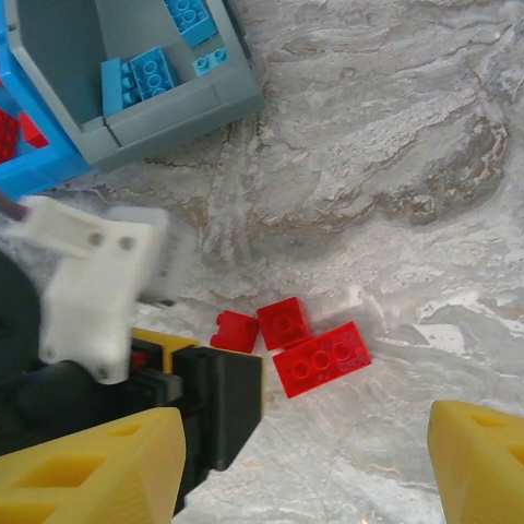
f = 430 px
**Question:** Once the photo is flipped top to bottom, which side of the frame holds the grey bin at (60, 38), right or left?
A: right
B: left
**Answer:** B

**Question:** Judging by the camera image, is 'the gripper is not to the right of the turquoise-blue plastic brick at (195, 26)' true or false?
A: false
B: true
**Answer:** A

